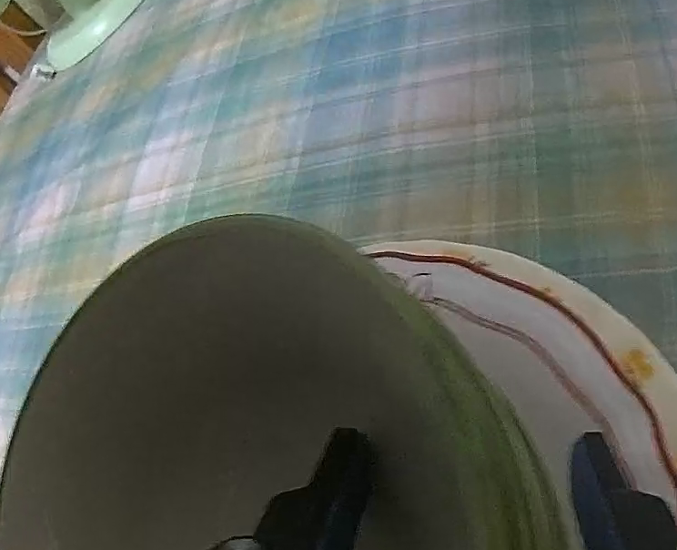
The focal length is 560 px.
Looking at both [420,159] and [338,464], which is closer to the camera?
[338,464]

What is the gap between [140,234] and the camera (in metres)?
0.325

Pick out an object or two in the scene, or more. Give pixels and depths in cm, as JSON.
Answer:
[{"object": "stacked green bowls", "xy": [217, 455], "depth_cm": 13.6}, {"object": "floral plate", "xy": [654, 410], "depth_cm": 12.0}]

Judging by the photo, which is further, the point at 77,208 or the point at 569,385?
the point at 77,208

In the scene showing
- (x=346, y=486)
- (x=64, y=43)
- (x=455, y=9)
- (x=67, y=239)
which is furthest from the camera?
(x=64, y=43)

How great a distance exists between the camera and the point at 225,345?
0.128 metres

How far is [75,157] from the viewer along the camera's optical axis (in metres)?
0.416

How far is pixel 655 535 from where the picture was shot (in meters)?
0.072

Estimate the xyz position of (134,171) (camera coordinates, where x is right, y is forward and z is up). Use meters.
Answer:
(-0.141, 0.359, 0.069)

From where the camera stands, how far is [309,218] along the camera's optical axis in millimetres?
265

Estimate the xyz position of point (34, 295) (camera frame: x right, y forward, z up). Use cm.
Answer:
(-22.4, 36.5, -1.1)

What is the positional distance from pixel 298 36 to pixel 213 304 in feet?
0.872

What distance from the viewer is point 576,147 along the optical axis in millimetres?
216

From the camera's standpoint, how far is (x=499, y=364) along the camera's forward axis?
5.76 inches

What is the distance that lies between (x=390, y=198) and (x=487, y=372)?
11.8cm

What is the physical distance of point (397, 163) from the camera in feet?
0.836

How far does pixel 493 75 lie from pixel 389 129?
58 millimetres

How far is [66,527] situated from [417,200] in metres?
0.185
